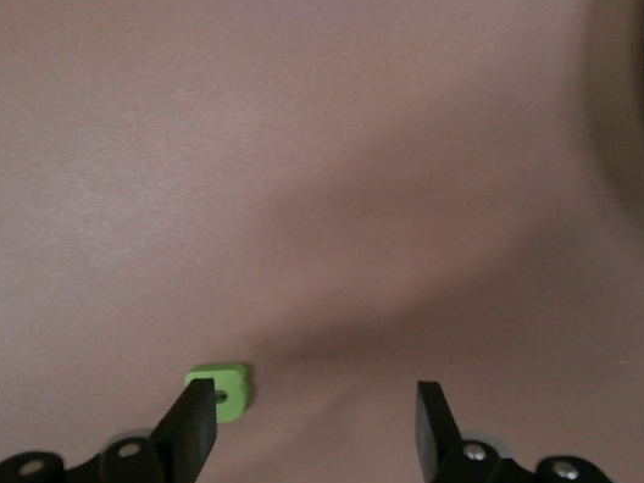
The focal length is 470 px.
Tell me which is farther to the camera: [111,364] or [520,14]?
[111,364]

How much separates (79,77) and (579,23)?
203 millimetres

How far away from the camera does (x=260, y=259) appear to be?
0.658 feet

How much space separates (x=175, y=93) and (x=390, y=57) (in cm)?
8.8

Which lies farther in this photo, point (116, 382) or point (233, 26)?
point (116, 382)

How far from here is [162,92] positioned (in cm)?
19.2

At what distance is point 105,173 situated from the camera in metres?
0.20

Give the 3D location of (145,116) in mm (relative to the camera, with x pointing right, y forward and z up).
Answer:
(-71, 194, 51)

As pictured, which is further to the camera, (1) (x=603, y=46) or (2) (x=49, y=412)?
(2) (x=49, y=412)

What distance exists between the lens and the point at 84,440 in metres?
0.21

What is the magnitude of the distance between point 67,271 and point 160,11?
11.3 centimetres

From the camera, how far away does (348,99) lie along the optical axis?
0.19 meters

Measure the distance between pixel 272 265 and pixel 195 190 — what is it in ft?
0.14

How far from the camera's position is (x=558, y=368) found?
8.03 inches

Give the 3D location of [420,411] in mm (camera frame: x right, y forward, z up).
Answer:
(30, 141, -51)

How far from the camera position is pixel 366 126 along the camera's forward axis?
19.2 cm

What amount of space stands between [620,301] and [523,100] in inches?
3.84

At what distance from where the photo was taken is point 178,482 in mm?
126

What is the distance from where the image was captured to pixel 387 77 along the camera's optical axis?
18.9cm

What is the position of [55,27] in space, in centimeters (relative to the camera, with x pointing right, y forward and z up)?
(-10.6, 19.0, 8.5)

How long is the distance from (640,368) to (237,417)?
0.18 m
